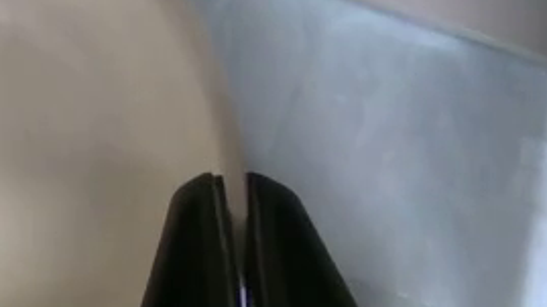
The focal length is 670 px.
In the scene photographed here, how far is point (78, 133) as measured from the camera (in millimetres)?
155

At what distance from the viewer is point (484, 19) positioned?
51.6cm

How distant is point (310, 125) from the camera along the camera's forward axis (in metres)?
0.721

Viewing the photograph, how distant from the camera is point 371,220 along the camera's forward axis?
0.728m

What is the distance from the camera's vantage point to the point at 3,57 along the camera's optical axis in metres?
0.156

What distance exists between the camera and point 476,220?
2.419 feet

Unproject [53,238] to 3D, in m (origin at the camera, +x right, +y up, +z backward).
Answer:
(-0.055, -0.021, -0.159)

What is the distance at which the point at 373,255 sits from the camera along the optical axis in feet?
2.393

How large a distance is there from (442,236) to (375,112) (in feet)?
0.496

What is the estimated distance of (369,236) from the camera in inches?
28.69

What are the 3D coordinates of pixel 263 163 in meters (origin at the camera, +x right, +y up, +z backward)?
(-0.013, -0.012, -0.721)

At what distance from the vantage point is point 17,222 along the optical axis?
0.527 feet

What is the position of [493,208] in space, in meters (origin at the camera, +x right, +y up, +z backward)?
(0.230, -0.060, -0.739)

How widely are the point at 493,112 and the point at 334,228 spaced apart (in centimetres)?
20.5
